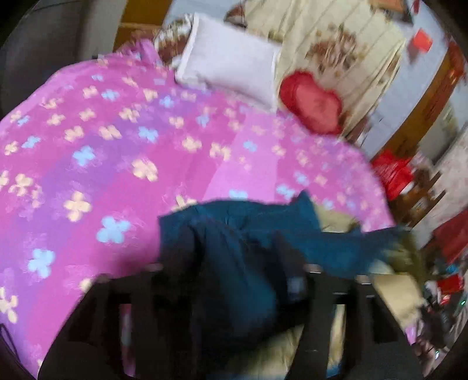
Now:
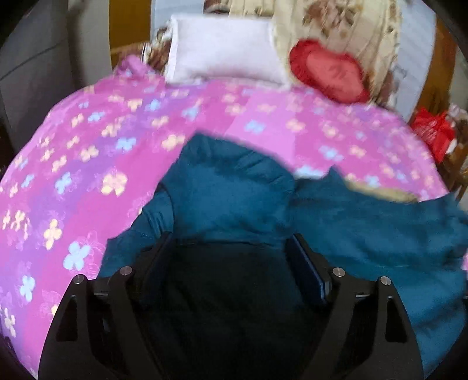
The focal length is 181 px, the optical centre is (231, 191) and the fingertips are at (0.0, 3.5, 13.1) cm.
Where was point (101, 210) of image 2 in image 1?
[135, 191]
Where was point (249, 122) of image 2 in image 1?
[246, 141]
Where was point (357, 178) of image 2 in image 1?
[318, 200]
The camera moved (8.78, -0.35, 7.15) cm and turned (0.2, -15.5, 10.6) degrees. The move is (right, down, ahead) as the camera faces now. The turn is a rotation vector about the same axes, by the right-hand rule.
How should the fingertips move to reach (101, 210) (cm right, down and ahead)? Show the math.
Match in image 1: (135, 191)
Lens distortion: too large to triangulate
Depth by eye: about 16.8 cm
Right of the camera: about -15.0 cm
Down from the camera: about 2.2 cm
From the fingertips = (right, down, depth) - fingertips = (-15.0, 2.2, 16.8) - (0.0, 3.5, 13.1) = (-15.0, -1.3, 3.7) cm
Would closing now pinch that exact spot? no
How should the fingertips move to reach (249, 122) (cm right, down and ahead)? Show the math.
Match in image 1: (246, 141)
Lens distortion: small
Without the rotation = (246, 141) rotated by (-0.2, 15.5, -10.6) degrees = (287, 132)
Disparity in x = 287 - 249 = 38 px
Pixels from centre = 287 - 231 = 56 px
Depth = (focal length * move right - pixels from centre * move ahead) / disparity = (181 * 8.78 - 56 * 7.15) / 38 = (1589.18 - 400.4) / 38 = 1188.78 / 38 = 31.3 cm
Right of the camera: about 3.3 cm
Down from the camera: about -12.7 cm
From the fingertips = (right, down, depth) - fingertips = (3.3, -12.7, 31.3) - (0.0, 3.5, 13.1) = (3.3, -16.2, 18.2) cm
Would closing now pinch that exact spot? no
